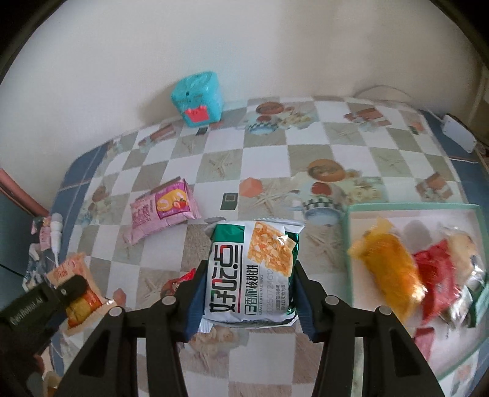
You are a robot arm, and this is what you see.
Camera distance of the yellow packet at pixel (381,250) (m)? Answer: 0.135 m.
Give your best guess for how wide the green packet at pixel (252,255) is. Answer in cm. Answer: 4.7 cm.
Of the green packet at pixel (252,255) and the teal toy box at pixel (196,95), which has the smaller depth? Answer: The green packet.
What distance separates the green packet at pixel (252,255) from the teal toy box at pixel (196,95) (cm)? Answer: 28.0 cm.
